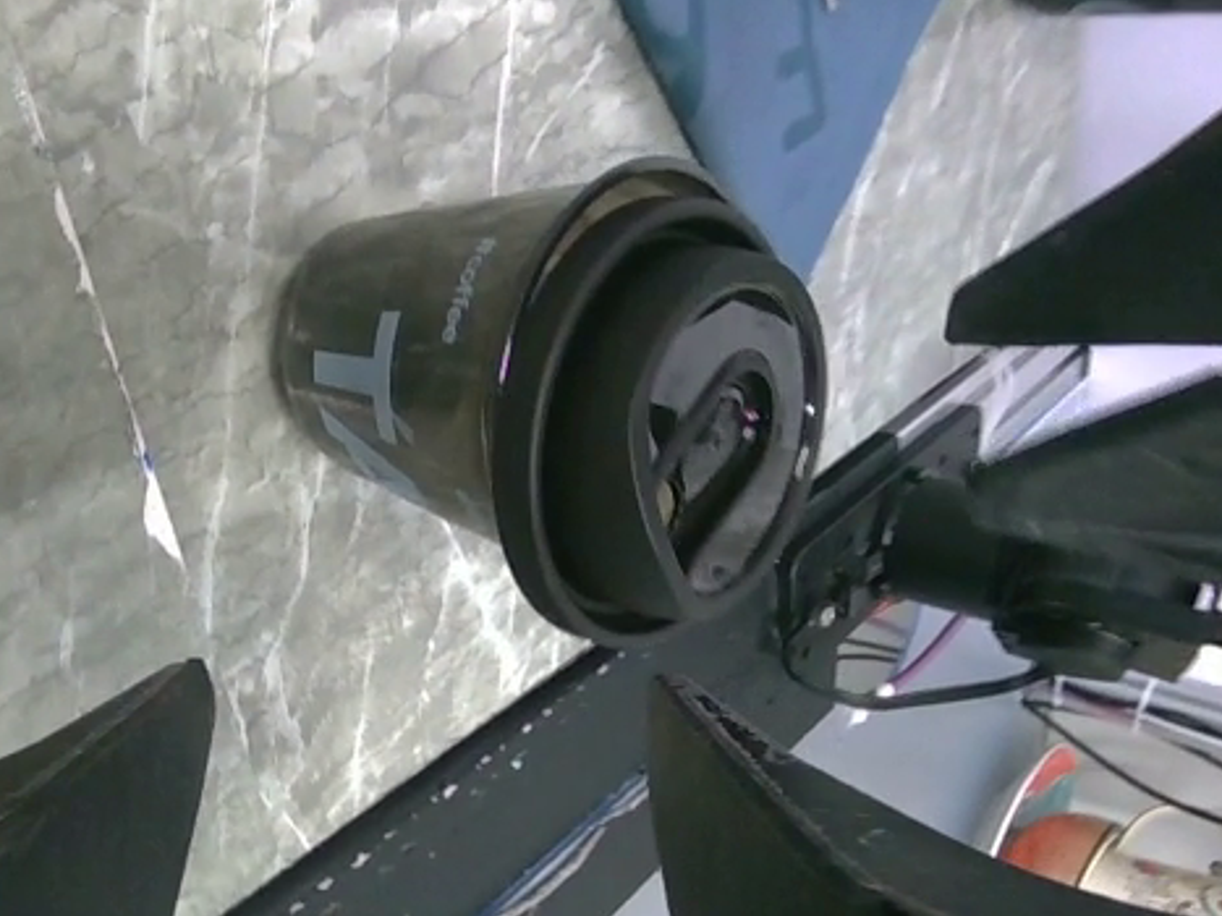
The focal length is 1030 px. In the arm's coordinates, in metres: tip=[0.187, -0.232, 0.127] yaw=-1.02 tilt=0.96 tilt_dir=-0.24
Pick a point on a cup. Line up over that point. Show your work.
Cup: at (576, 370)
Going straight down, the gripper lands at: (71, 547)
Gap right in the picture ≈ 0.046 m
Gap up in the picture ≈ 0.044 m
Picture right, in the arm's axes = (cos(yaw), sin(yaw)) = (cos(-1.02), sin(-1.02)) = (0.523, -0.852)
Picture up, in the arm's axes = (-sin(yaw), cos(yaw)) = (0.852, 0.523)
Move = gap right * picture right + gap up * picture up = 0.046 * (0.523, -0.852) + 0.044 * (0.852, 0.523) = (0.062, -0.016) m
New position = tip + move = (0.187, -0.232) + (0.062, -0.016) = (0.249, -0.248) m
Distance to move = sqrt(0.062^2 + (-0.016)^2) = 0.064 m
Lined up before moving (within 0.02 m)? 0.064 >= 0.02, so no
